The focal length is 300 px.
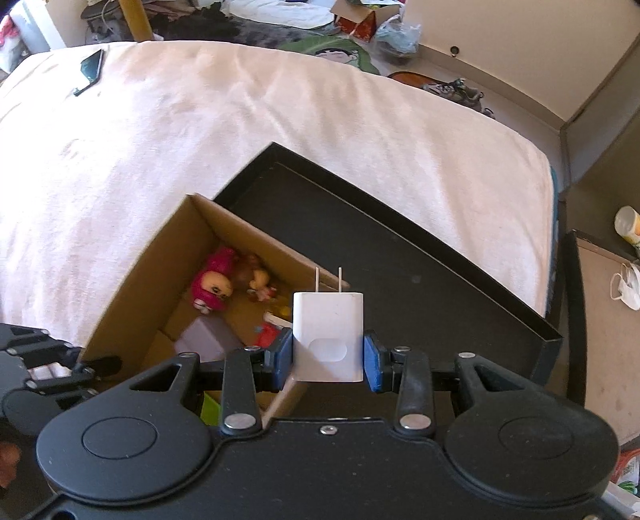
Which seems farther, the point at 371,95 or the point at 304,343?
the point at 371,95

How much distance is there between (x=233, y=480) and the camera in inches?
1.56

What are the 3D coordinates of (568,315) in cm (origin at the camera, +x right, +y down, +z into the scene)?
(34.0, 7.4, 31.9)

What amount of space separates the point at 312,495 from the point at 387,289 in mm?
271

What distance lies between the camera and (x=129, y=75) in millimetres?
405

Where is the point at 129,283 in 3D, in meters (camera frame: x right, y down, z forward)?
(-0.156, 0.015, 0.195)

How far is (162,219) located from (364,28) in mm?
1249

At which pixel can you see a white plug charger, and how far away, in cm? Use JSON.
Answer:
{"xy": [328, 336], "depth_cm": 12.4}

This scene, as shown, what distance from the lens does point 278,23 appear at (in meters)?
1.10

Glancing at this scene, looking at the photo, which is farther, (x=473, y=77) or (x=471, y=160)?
(x=473, y=77)

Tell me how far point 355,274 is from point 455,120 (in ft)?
0.93

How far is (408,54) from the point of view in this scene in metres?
0.99

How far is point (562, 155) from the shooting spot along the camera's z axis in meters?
0.97

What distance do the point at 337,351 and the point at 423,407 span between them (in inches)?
2.53

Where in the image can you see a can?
[628, 224]

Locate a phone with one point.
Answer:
[90, 66]

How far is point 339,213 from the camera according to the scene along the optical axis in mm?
327

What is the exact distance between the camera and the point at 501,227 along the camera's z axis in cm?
32.5

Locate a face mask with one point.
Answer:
[628,288]

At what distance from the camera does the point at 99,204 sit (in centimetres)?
31.3

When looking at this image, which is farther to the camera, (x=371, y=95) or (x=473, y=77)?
(x=473, y=77)
